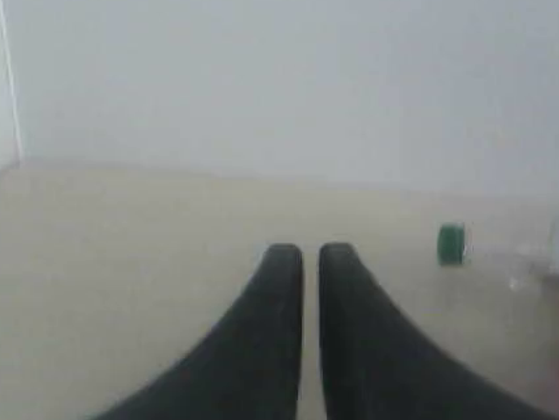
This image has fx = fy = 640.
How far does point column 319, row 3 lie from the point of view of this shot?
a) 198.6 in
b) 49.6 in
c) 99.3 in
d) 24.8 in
d) 24.8 in

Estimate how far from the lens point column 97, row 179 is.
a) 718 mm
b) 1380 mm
a) 718 mm

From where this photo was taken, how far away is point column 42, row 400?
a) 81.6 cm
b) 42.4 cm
b) 42.4 cm

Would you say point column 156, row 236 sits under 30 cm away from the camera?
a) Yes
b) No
b) No

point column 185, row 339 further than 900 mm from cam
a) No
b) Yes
a) No

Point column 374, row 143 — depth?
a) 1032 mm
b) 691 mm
b) 691 mm

